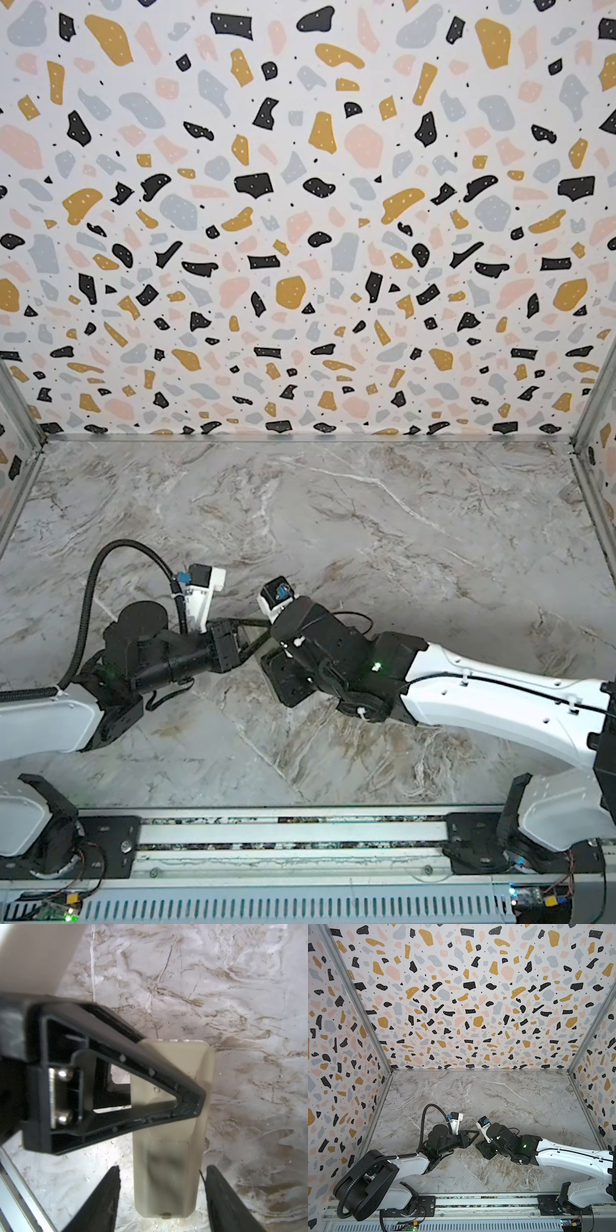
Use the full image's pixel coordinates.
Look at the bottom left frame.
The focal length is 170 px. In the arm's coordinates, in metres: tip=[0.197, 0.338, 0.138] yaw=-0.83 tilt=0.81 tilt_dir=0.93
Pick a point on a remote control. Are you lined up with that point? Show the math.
Remote control: at (168, 1164)
Spot straight below the gripper: (167, 1169)
Error right in the picture ≈ 0.001 m
Error up in the picture ≈ 0.003 m
Picture right, in the arm's axes = (cos(yaw), sin(yaw)) = (cos(-0.83), sin(-0.83)) = (0.675, -0.738)
Picture up, in the arm's axes = (-sin(yaw), cos(yaw)) = (0.738, 0.675)
Move = error right × picture right + error up × picture up = 0.001 × (0.675, -0.738) + 0.003 × (0.738, 0.675) = (0.003, 0.001) m
New position = tip + move = (0.197, 0.338) + (0.003, 0.001) = (0.200, 0.339) m
Distance to move = √(0.003² + 0.001²) = 0.003 m
Lined up (within 0.02 m)? 0.003 < 0.02, so yes
